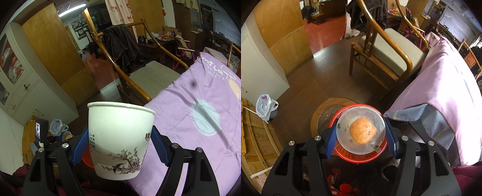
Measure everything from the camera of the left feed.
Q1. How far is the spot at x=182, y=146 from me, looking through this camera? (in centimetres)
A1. 21.7 cm or so.

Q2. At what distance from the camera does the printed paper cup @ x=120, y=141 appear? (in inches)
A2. Looks like 3.2 in.

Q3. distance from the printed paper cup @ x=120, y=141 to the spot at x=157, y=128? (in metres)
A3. Roughly 0.226 m in a straight line.

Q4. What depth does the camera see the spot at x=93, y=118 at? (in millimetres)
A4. Depth: 93 mm.

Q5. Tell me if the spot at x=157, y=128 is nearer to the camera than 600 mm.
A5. Yes

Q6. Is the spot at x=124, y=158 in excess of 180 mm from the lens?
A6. No

